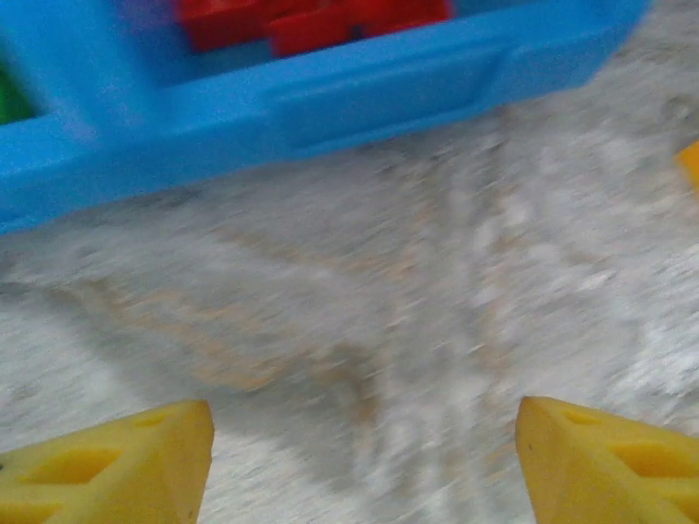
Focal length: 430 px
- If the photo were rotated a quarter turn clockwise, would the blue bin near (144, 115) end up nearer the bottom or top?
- top
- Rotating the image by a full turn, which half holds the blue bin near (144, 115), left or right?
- left
